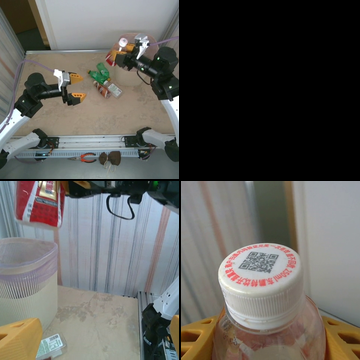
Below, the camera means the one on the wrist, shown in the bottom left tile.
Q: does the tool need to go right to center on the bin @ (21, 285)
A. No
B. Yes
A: A.
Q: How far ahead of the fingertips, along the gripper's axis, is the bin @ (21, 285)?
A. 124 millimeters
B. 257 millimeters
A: B.
